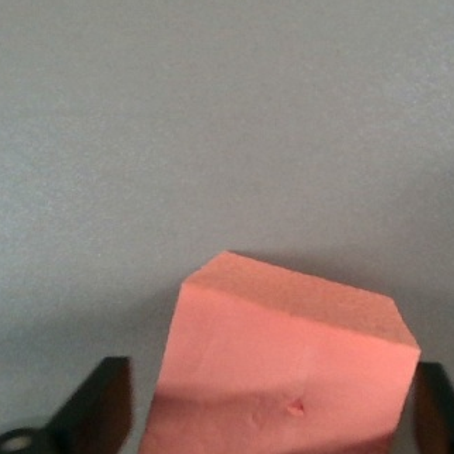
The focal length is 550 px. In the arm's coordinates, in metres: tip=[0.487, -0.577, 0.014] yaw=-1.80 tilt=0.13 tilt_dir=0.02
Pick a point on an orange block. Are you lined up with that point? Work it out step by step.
Orange block: at (289, 365)
Spot straight below the gripper: (273, 398)
Gap right in the image ≈ 0.008 m
Gap up in the image ≈ 0.021 m
Image right, in the arm's axes = (cos(yaw), sin(yaw)) = (cos(-1.80), sin(-1.80)) = (-0.227, -0.974)
Image up, in the arm's axes = (-sin(yaw), cos(yaw)) = (0.974, -0.227)
Move = gap right · image right + gap up · image up = 0.008 · (-0.227, -0.974) + 0.021 · (0.974, -0.227) = (0.019, -0.013) m
Target = tip + move = (0.487, -0.577) + (0.019, -0.013) = (0.506, -0.590) m
Length of the move = √(0.019² + (-0.013)²) = 0.023 m
Lined up (within 0.02 m)? 0.023 ≥ 0.02, so no
